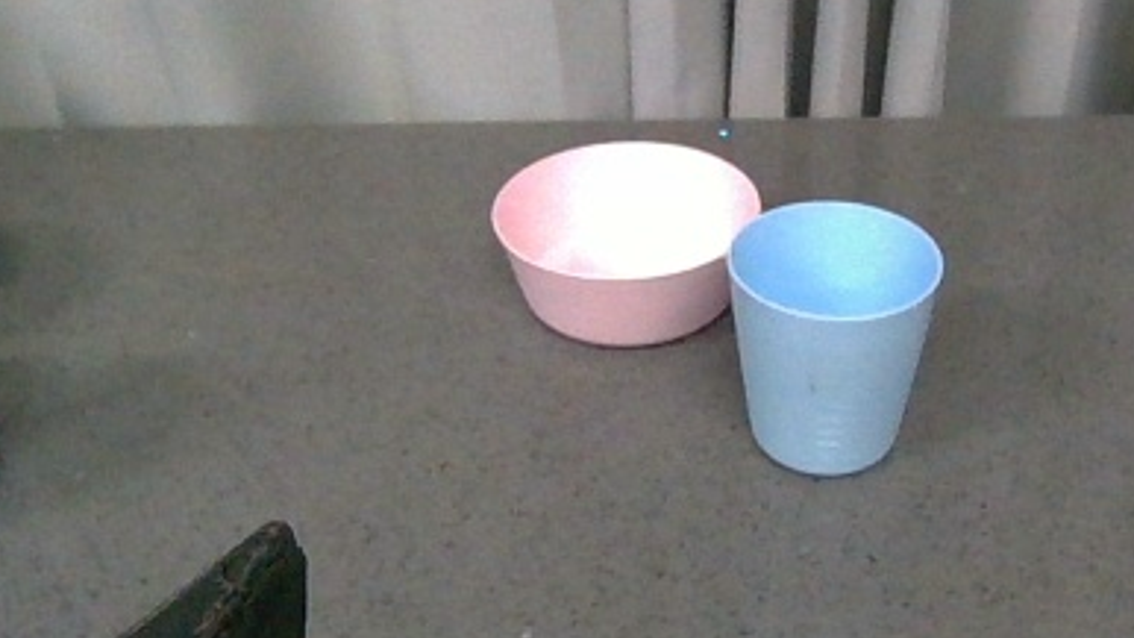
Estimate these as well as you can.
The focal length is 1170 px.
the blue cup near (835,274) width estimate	6 cm
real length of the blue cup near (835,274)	10 cm
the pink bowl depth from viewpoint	58 cm
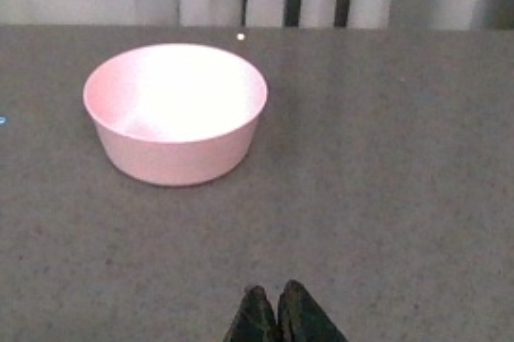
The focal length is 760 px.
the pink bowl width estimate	11 cm
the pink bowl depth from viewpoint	55 cm
